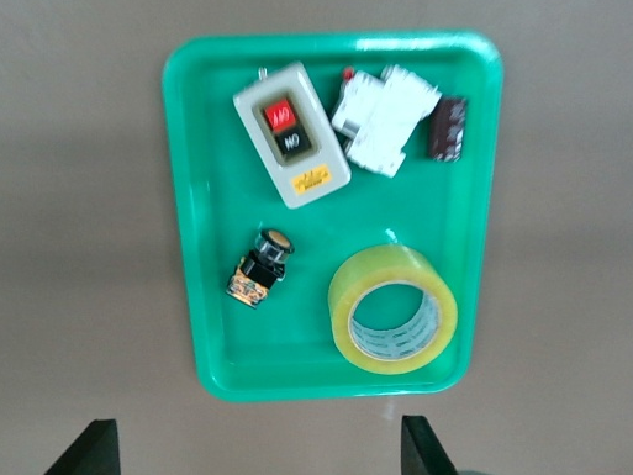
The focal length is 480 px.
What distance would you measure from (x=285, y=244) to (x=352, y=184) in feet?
0.261

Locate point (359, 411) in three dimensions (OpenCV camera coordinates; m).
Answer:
(0.046, 0.188, 0.515)

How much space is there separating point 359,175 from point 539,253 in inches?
7.60

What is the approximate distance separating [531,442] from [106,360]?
18.67 inches

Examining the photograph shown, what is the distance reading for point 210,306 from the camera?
17.41 inches

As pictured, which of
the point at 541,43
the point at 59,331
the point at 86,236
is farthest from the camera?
the point at 59,331

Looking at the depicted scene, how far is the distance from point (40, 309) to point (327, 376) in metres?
0.291

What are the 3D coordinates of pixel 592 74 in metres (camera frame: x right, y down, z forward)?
(0.231, -0.137, 0.412)

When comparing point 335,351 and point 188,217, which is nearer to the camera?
point 188,217

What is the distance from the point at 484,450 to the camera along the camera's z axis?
54.6 centimetres

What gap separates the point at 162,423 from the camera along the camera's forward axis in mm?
502

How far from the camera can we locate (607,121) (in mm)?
427

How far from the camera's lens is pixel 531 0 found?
389mm

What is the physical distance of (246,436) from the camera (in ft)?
1.693

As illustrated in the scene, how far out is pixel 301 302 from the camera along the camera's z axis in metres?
0.464

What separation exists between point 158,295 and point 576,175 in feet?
1.319

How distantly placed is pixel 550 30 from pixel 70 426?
594mm

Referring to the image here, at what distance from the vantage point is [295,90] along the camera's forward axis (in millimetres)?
355

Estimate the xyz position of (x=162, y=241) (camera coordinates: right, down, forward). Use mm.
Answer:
(-142, 3, 433)

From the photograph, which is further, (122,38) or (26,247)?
(26,247)

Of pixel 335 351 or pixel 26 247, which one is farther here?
pixel 335 351

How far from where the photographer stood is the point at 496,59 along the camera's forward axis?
383 millimetres

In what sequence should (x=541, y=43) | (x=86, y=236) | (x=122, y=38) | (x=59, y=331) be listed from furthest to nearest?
1. (x=59, y=331)
2. (x=86, y=236)
3. (x=541, y=43)
4. (x=122, y=38)
